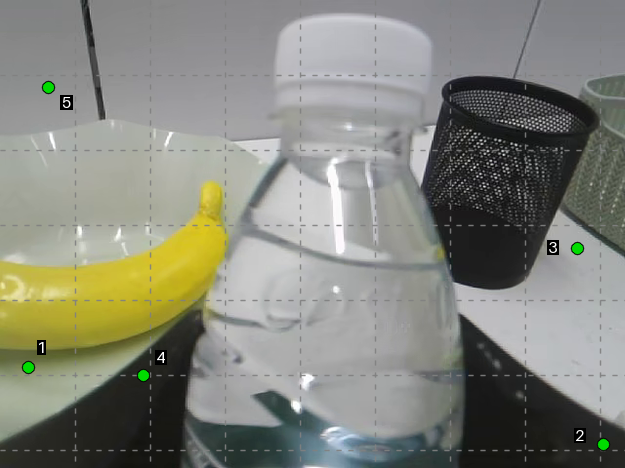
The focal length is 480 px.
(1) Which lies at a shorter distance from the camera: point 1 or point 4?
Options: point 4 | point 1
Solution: point 4
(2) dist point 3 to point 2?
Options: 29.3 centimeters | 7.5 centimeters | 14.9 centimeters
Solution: 29.3 centimeters
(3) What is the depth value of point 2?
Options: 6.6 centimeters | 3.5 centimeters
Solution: 6.6 centimeters
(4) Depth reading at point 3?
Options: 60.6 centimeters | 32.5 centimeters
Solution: 32.5 centimeters
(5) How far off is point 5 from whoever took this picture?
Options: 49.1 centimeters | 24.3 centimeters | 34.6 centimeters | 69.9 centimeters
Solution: 34.6 centimeters
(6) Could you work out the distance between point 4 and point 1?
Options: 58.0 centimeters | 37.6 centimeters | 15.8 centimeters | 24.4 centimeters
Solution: 15.8 centimeters
